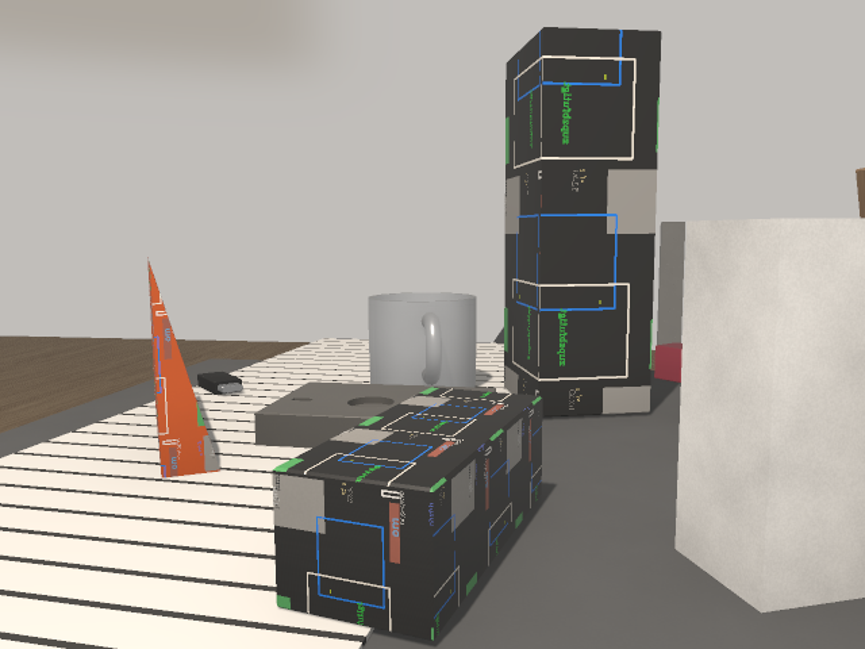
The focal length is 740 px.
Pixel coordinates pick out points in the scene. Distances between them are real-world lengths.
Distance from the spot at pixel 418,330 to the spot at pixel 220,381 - 13.9 centimeters
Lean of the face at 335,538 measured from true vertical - 0°
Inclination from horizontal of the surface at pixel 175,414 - 90°
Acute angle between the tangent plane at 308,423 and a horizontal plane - 90°
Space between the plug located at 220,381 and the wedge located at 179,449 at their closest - 3.8 centimeters
